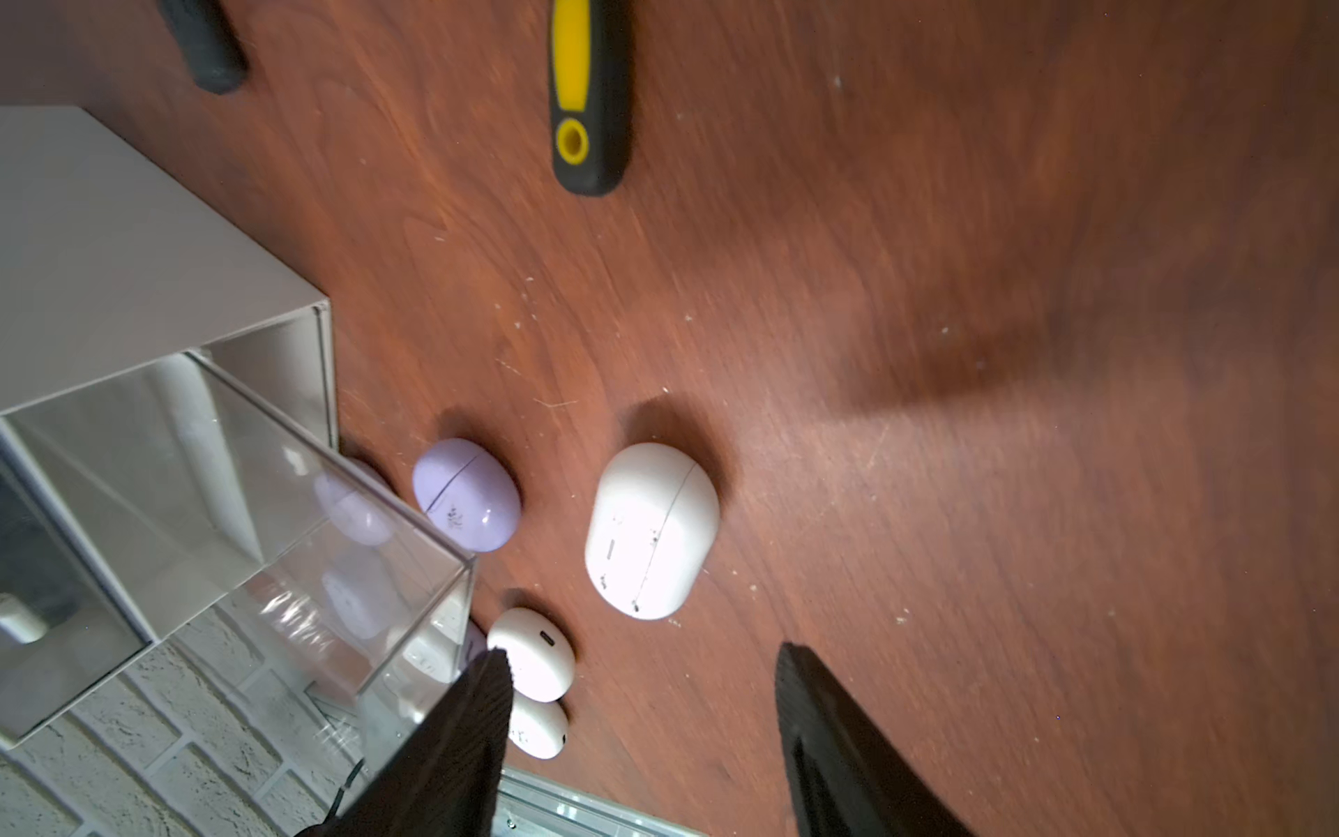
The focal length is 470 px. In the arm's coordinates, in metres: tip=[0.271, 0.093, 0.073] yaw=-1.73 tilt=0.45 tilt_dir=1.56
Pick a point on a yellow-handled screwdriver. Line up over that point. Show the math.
Yellow-handled screwdriver: pixel (588, 30)
Where the gripper would land: (739, 486)
Error right in the image ≈ -0.036 m
Error up in the image ≈ 0.106 m
Image right, in the arm's axes = (cos(yaw), sin(yaw)) = (cos(-1.73), sin(-1.73)) = (-0.159, -0.987)
Image up, in the arm's axes = (-sin(yaw), cos(yaw)) = (0.987, -0.159)
Move = error right × image right + error up × image up = -0.036 × (-0.159, -0.987) + 0.106 × (0.987, -0.159) = (0.110, 0.019) m
Goal = tip + move = (0.271, 0.093) + (0.110, 0.019) = (0.381, 0.112) m
Length of the move = √(0.110² + 0.019²) = 0.112 m
Lined up already (within 0.02 m)? 0.112 ≥ 0.02, so no
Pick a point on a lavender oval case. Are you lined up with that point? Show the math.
Lavender oval case: pixel (467, 495)
Where the gripper would land: (739, 486)
Error right in the image ≈ -0.101 m
Error up in the image ≈ -0.027 m
Image right, in the arm's axes = (cos(yaw), sin(yaw)) = (cos(-1.73), sin(-1.73)) = (-0.159, -0.987)
Image up, in the arm's axes = (-sin(yaw), cos(yaw)) = (0.987, -0.159)
Move = error right × image right + error up × image up = -0.101 × (-0.159, -0.987) + (-0.027) × (0.987, -0.159) = (-0.011, 0.104) m
Goal = tip + move = (0.271, 0.093) + (-0.011, 0.104) = (0.260, 0.197) m
Length of the move = √((-0.011)² + 0.104²) = 0.105 m
Lined up (within 0.02 m)? 0.105 ≥ 0.02, so no
